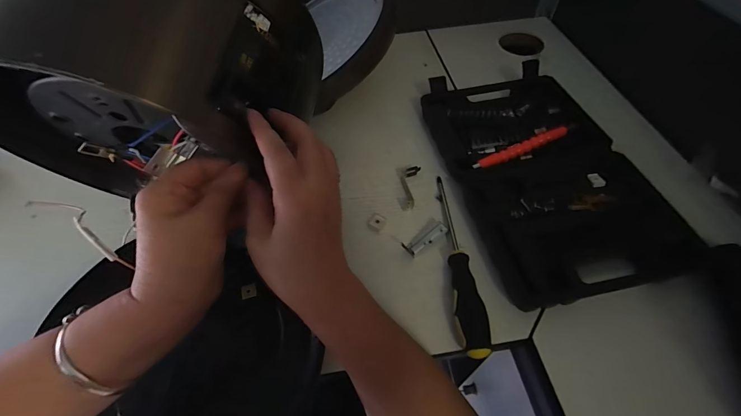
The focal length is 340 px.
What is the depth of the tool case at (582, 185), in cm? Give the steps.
Edges: (526, 60), (635, 286)
True size ≈ 32.3 cm
Apparent size = √((635 - 526)² + (286 - 60)²) = 251 px
Distance = focal length · true size / apparent size = 340 · 32.3 / 251 = 43.8 cm
